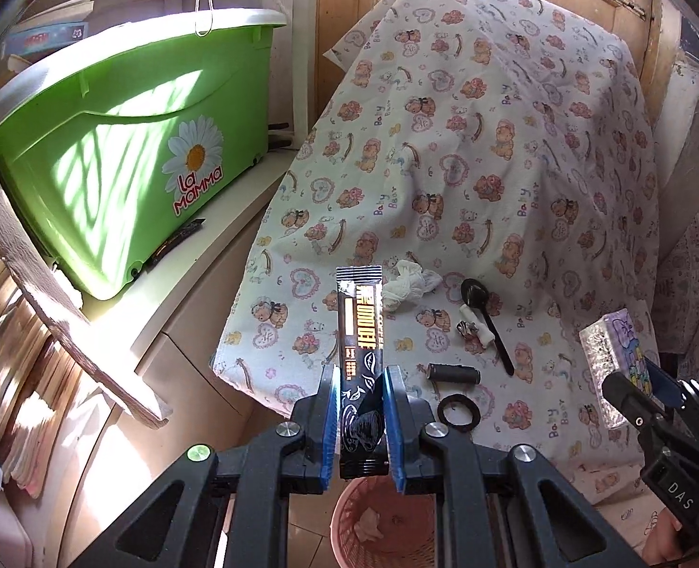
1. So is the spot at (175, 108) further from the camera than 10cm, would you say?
yes
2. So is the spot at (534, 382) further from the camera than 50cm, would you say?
no
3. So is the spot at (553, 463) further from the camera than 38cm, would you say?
no
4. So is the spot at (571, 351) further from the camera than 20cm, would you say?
yes
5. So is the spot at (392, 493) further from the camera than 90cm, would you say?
no
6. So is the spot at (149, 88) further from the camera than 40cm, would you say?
no
